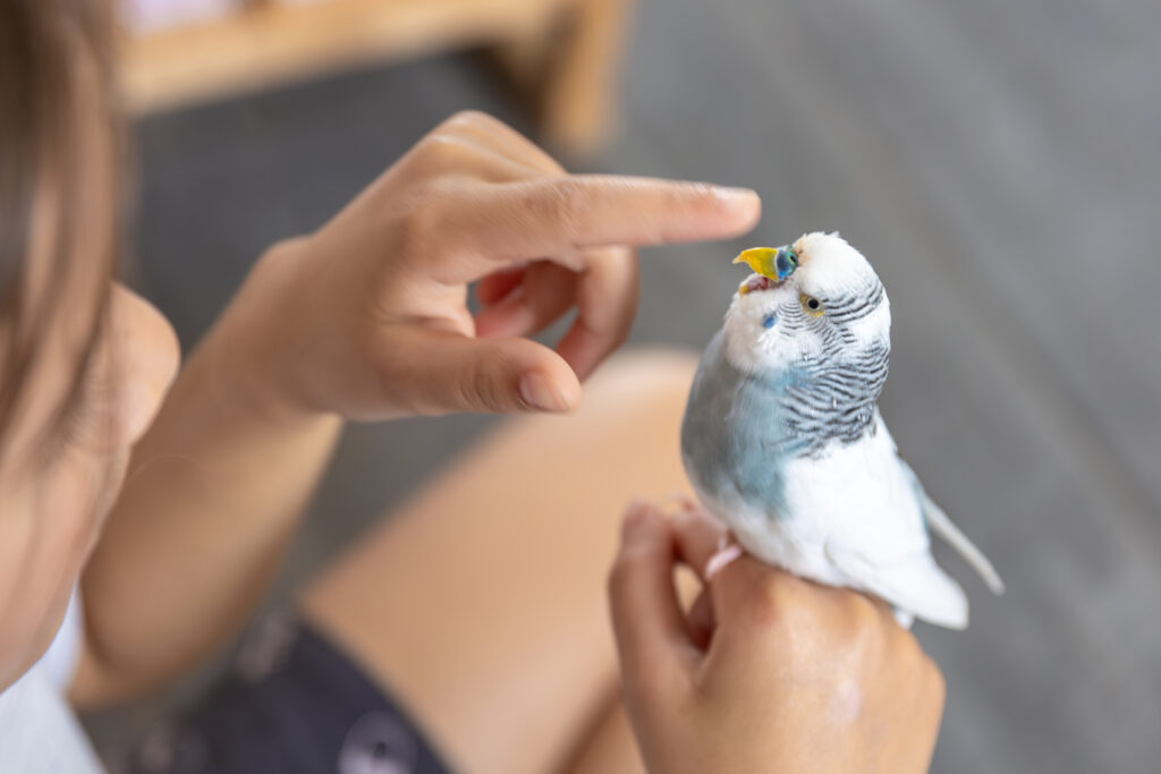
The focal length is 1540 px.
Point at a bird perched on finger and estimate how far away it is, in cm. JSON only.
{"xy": [818, 434], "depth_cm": 41.7}
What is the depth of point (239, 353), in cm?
48.8
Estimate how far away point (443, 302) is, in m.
0.452
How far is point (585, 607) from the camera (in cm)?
58.1
